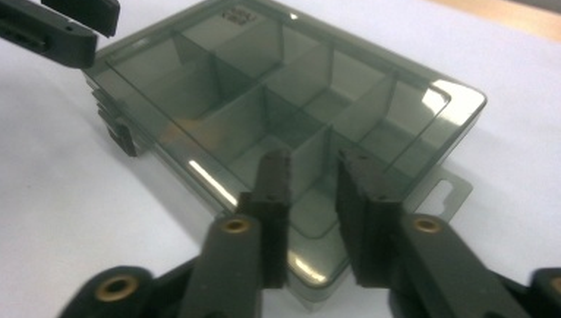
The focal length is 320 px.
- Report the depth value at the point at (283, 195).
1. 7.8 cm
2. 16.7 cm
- 1
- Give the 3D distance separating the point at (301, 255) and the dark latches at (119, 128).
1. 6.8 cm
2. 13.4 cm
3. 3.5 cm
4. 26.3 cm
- 2
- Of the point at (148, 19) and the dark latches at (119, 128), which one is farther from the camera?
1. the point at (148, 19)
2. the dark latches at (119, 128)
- 1
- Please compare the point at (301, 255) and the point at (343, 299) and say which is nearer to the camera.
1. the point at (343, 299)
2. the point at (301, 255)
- 2
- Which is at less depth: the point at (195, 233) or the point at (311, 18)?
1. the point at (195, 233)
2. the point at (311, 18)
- 1
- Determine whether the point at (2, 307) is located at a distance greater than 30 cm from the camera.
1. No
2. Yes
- 1
